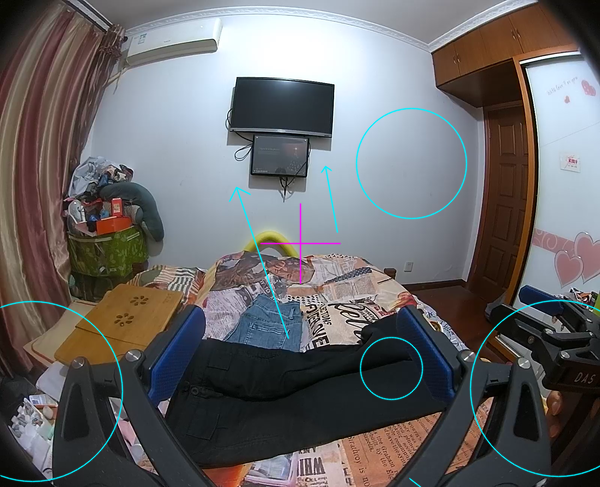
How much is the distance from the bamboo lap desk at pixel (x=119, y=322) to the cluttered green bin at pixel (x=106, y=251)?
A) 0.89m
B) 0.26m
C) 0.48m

A)

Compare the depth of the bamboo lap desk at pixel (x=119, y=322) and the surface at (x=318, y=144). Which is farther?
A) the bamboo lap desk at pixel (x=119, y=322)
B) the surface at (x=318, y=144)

B)

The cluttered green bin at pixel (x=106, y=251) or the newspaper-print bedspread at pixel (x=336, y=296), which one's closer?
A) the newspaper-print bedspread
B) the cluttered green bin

A)

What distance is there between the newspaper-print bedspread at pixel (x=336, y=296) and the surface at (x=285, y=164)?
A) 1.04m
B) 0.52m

A)

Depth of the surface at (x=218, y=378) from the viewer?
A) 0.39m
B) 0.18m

A)

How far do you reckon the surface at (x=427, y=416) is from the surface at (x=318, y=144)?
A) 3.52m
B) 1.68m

B)

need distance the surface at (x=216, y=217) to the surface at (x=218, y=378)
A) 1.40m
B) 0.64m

A)

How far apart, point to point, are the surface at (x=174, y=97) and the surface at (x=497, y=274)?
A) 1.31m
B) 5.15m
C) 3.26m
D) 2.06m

C)

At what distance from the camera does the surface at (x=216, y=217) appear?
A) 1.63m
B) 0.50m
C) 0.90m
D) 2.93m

A)

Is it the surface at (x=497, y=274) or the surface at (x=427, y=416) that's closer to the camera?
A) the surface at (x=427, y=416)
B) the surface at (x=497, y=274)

A)

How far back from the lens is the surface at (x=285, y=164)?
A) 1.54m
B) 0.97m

A)

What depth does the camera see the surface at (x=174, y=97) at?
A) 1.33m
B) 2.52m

A)

